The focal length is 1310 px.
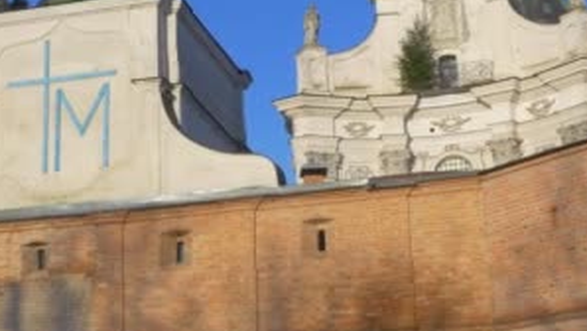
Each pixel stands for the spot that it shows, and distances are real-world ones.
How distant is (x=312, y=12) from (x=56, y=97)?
16.0 metres

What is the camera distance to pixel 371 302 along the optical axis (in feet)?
60.3

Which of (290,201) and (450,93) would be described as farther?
(450,93)

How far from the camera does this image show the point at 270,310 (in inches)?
739

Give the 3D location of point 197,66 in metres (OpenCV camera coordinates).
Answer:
(-2.02, -2.11, 27.69)

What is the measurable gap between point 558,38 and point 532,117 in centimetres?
244

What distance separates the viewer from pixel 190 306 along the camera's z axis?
1916 centimetres

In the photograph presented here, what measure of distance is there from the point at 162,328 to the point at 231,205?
6.79 ft

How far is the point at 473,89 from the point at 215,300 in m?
20.5

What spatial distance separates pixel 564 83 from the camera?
36609 millimetres

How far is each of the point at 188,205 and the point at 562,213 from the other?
5629 millimetres

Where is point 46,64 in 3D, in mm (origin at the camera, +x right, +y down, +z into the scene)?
(-4824, -1981, 25419)

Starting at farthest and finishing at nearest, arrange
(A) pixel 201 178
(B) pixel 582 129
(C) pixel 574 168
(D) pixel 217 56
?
(B) pixel 582 129 → (D) pixel 217 56 → (A) pixel 201 178 → (C) pixel 574 168

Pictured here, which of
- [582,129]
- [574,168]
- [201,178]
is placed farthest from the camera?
[582,129]

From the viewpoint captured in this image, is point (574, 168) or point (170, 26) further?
point (170, 26)

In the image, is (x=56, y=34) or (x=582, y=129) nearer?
(x=56, y=34)

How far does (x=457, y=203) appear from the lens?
18.4 m

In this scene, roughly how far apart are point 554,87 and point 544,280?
66.7 ft

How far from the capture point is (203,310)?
19078 mm

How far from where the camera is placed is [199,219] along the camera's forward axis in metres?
19.5

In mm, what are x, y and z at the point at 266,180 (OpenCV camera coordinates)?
(-477, 264, 23406)

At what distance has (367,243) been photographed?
1865 centimetres

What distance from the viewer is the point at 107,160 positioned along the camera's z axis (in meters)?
24.5
